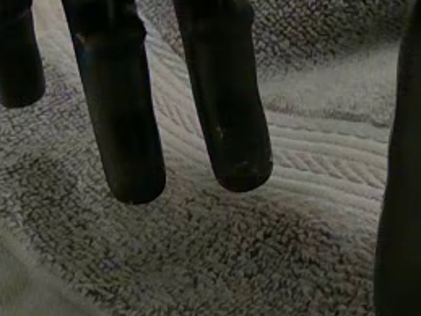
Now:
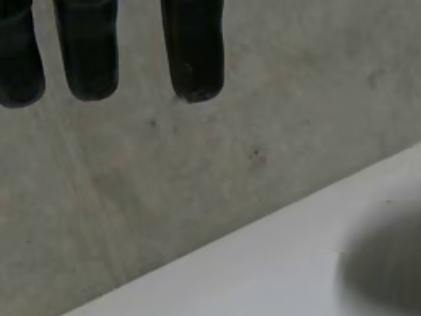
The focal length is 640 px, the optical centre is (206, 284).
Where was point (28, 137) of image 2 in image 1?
out of view
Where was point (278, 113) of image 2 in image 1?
out of view
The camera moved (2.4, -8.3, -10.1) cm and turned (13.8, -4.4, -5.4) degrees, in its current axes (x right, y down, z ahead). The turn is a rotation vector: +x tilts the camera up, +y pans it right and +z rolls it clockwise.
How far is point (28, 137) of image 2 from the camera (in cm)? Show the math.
In image 1: out of view, so can't triangulate
Depth by eye: about 65.6 cm
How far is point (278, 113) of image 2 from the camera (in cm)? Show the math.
In image 1: out of view, so can't triangulate
Depth by eye: about 78.2 cm
